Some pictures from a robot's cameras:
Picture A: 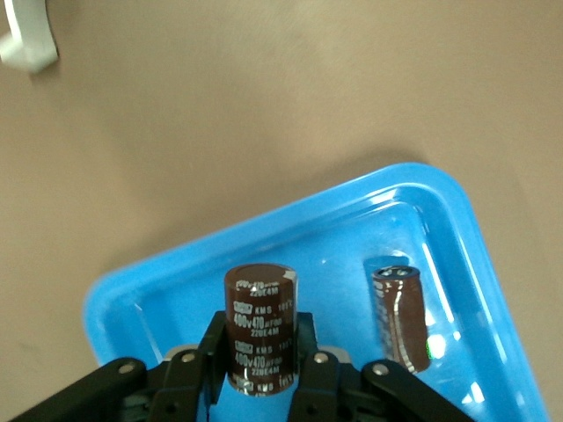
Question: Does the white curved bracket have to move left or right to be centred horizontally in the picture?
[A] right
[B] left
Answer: A

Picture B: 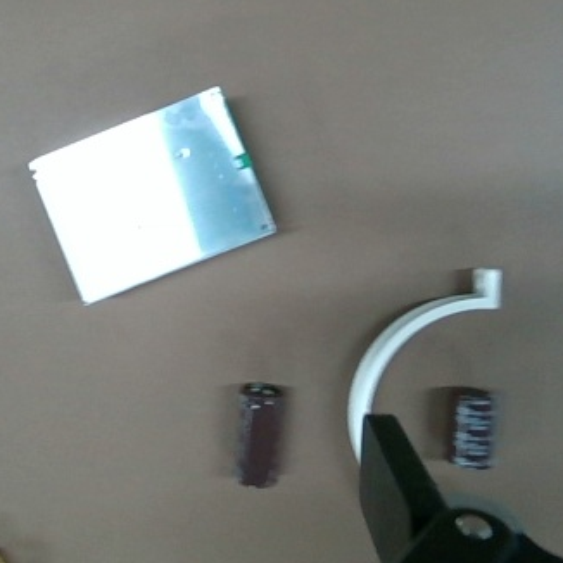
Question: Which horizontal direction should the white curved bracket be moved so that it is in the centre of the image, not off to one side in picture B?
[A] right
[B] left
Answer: B

